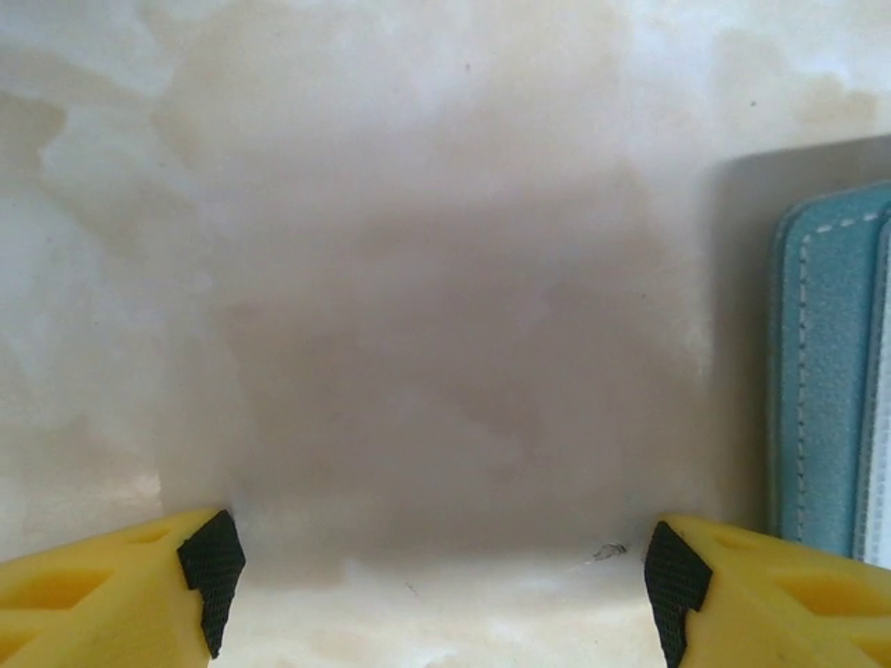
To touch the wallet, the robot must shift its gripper 0.050 meters to the right, 0.045 meters up and 0.004 meters back.
